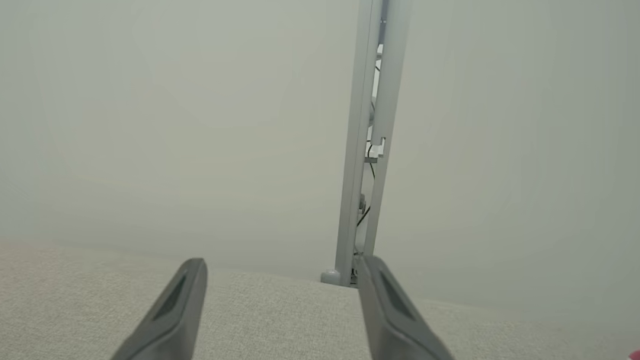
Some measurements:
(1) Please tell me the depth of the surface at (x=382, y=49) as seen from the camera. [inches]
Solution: 25.8 inches
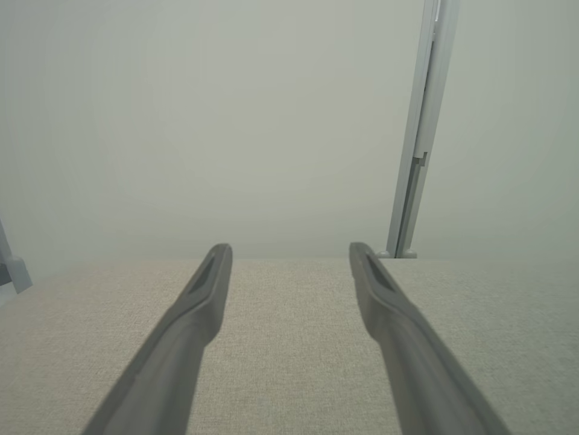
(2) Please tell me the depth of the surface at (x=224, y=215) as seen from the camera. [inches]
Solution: 28.0 inches
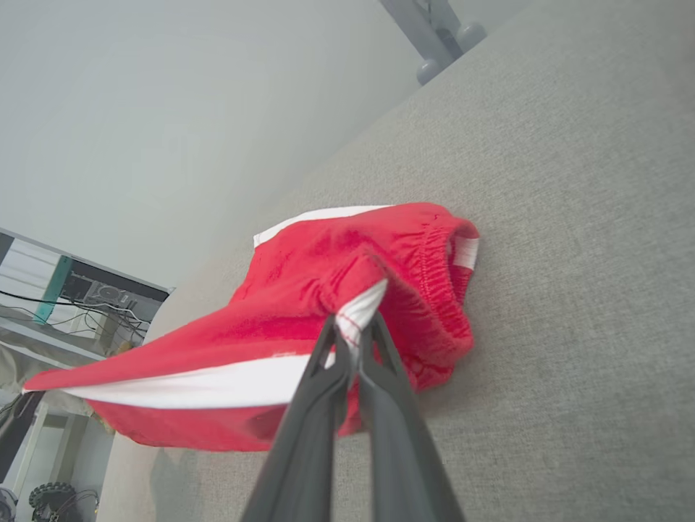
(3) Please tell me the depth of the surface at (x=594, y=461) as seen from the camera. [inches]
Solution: 4.8 inches
